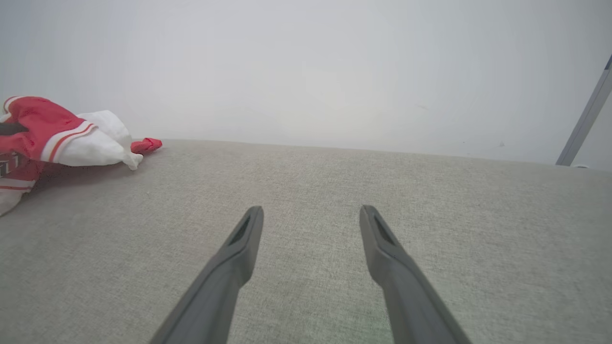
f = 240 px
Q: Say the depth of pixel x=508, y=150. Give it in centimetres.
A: Roughly 42.9 centimetres.
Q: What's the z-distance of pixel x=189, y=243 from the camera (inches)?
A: Roughly 8.2 inches.
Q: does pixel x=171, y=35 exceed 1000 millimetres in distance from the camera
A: No.
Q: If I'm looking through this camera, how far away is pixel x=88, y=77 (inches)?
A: Roughly 22.9 inches.
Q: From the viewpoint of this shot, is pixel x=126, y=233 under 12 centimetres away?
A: No.
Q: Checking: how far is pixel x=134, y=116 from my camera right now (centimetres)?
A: Roughly 60.9 centimetres.
